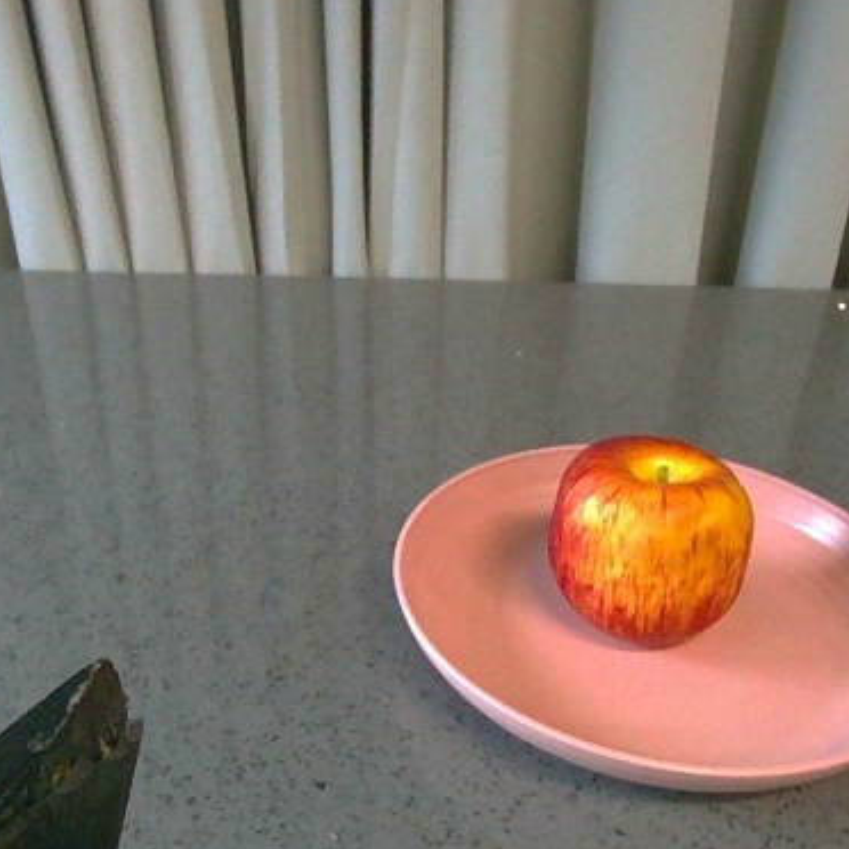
To face the plate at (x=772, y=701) head-on, the hand should translate 11.5 cm right and 15.0 cm down.
The lateral offset of the apple from the gripper fingertips is 7.1 cm right.
Along the gripper's pointing direction, the plate lies ahead of the fingertips by 15.2 cm.
